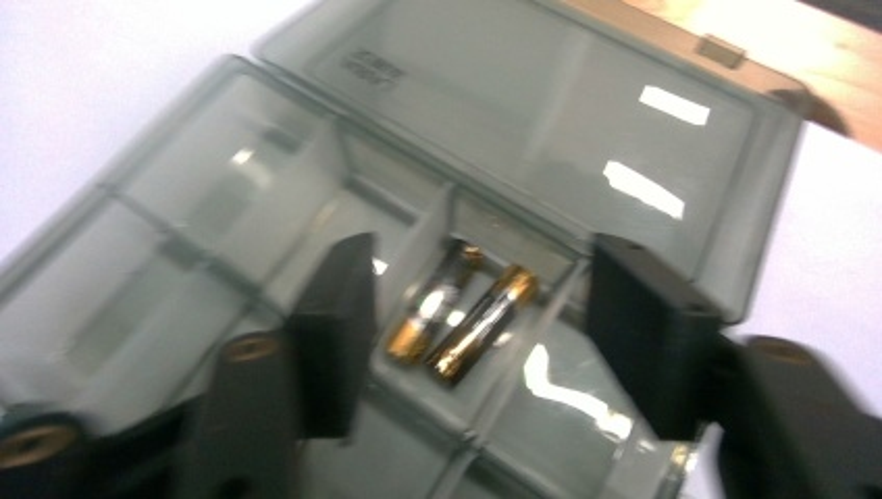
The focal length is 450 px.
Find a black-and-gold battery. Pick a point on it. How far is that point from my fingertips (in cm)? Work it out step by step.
Where the fingertips would meet: at (476, 275), depth: about 11.2 cm
Black-and-gold battery: at (460, 348), depth: about 15.8 cm
Forward = object depth - fingertip depth = 15.8 - 11.2 = 4.6 cm
Right of the fingertips: about -0.2 cm
Down from the fingertips: about 2.8 cm
Straight-line distance = sqrt(forward^2 + right^2 + down^2) = sqrt(4.6^2 + (-0.2)^2 + 2.8^2) = 5.4 cm
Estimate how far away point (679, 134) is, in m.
0.196
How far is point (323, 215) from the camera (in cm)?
18.5
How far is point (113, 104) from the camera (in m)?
0.207
